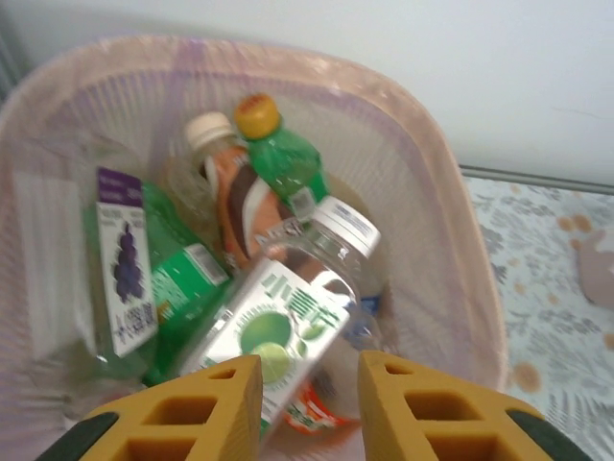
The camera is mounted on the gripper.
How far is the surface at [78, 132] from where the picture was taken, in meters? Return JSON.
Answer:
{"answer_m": 0.212}
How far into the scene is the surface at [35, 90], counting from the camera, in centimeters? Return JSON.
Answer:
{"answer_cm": 19.1}
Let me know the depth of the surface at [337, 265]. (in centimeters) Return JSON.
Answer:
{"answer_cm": 21.5}
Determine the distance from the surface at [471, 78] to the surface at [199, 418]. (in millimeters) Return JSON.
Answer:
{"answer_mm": 594}
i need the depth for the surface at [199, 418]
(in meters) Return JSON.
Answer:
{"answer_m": 0.073}
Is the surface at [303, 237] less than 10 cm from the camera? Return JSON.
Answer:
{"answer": false}
